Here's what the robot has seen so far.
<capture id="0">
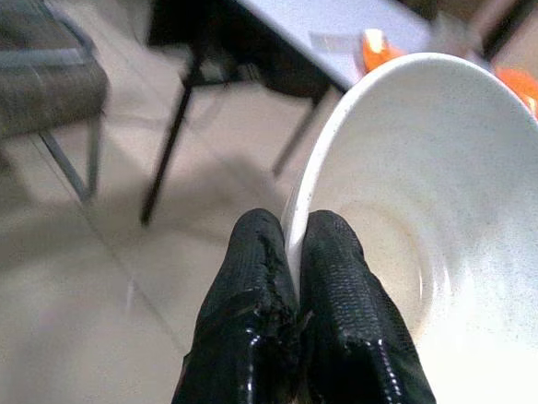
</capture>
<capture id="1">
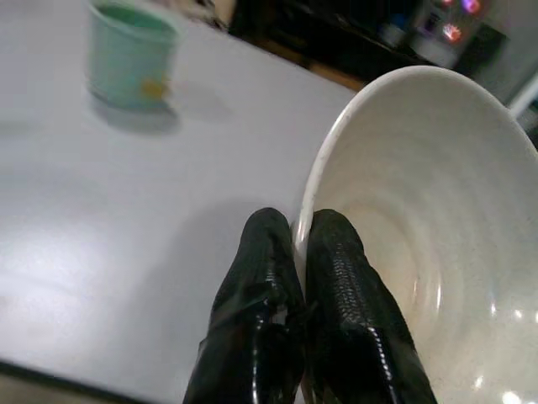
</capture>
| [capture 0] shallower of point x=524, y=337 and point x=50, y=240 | point x=524, y=337 |
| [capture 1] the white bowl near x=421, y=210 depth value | 16 centimetres |
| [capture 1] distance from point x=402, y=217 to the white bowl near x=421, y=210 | 1 centimetre |
